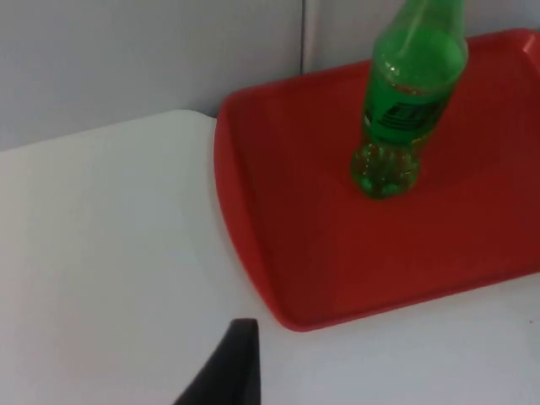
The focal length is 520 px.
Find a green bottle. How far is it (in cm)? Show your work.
Pixel: (420, 54)
Endpoints: (367, 89), (447, 104)
Apparent size = sqrt((447 - 367)^2 + (104 - 89)^2) = 81 px
Actual size ≈ 5.5 cm
Depth = focal length * actual size / apparent size = 520 * 5.5 / 81 = 35.3 cm
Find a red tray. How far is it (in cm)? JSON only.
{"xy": [331, 255], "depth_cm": 46.0}
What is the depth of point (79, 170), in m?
0.51
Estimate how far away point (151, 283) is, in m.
0.46
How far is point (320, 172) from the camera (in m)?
0.50
